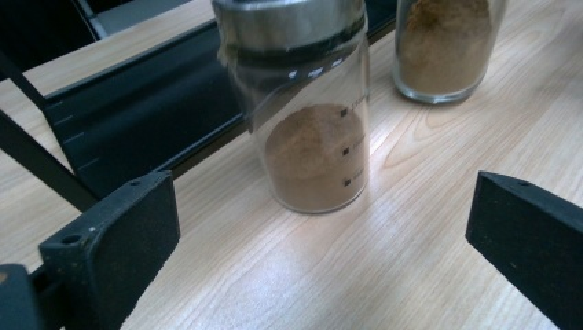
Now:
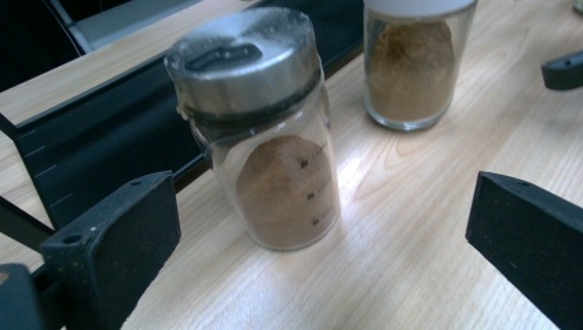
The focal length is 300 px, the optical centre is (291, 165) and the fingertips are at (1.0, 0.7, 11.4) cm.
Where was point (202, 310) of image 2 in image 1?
[229, 267]
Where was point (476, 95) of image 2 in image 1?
[509, 72]
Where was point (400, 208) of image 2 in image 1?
[431, 176]
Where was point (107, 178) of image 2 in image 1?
[134, 144]
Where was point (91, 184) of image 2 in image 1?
[118, 150]
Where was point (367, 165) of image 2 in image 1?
[396, 136]
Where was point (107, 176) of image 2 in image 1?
[134, 143]
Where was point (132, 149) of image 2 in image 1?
[158, 119]
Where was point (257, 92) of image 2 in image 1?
[304, 25]
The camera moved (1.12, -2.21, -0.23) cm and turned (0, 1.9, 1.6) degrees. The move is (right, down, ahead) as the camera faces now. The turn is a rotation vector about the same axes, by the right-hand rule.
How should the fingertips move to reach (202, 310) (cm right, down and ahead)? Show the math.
Same point in image 1: (229, 267)
Lens distortion: small
With the camera's turn undone = (229, 267) rotated by (0, -1.9, -1.6) degrees = (221, 270)
Disparity in y = 270 − 310 = -40 px
Pixels from centre = 270 − 165 = 105 px
Depth = (focal length × move down − pixels from centre × move ahead) / disparity = (300 × (-2.21) − 105 × (-0.23)) / (-40) = (-663 − (-24.15)) / (-40) = -638.85 / (-40) = 16.0 cm
Right of the camera = (x − centre x) × depth / focal length = (202 − 291) × 16.0 / 300 = -4.7 cm
Down from the camera = (y − centre y) × depth / focal length = (310 − 165) × 16.0 / 300 = 7.7 cm
From the fingertips = (right, down, depth) − fingertips = (-4.7, 7.7, 16.0) − (1.0, 0.7, 11.4) = (-5.7, 7.0, 4.6) cm
Would closing now pinch that exact spot? no
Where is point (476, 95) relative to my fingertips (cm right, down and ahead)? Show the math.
Same point in image 1: (509, 72)
Lens distortion: small
With the camera's turn undone = (509, 72) rotated by (0, -1.9, -1.6) degrees = (492, 68)
Disparity in y = 68 − 95 = -27 px
Pixels from centre = 68 − 165 = -97 px
Depth = (focal length × move down − pixels from centre × move ahead) / disparity = (300 × (-2.21) − (-97) × (-0.23)) / (-27) = (-663 − 22.31) / (-27) = -685.31 / (-27) = 25.4 cm
Right of the camera ≈ 15.8 cm
Down from the camera ≈ -6.0 cm
From the fingertips = (right, down, depth) − fingertips = (15.8, -6.0, 25.4) − (1.0, 0.7, 11.4) = (14.8, -6.7, 14.0) cm
Would closing now pinch that exact spot? no
